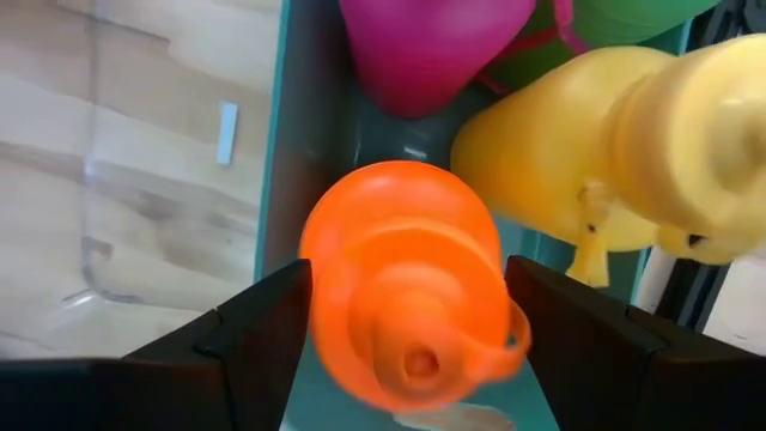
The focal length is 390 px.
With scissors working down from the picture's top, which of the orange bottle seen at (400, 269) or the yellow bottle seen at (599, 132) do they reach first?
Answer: the yellow bottle
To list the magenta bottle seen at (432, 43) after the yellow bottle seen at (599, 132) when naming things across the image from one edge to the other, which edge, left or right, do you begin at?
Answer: right
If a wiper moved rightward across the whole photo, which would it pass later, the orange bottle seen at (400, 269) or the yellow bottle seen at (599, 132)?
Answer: the yellow bottle
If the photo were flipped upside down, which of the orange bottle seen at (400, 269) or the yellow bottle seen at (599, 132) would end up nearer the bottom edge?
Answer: the yellow bottle
